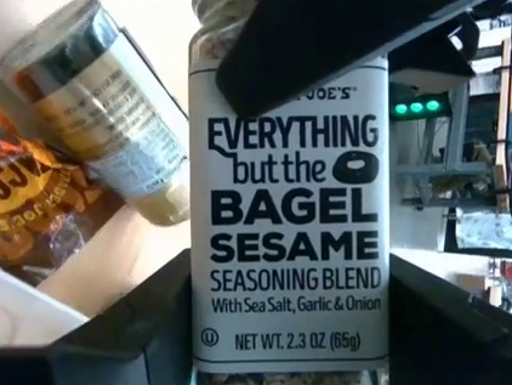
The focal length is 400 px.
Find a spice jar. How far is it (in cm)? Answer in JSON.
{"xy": [291, 179], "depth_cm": 8.1}
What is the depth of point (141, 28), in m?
0.252
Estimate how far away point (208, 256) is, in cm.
8.1
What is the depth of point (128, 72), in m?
0.173
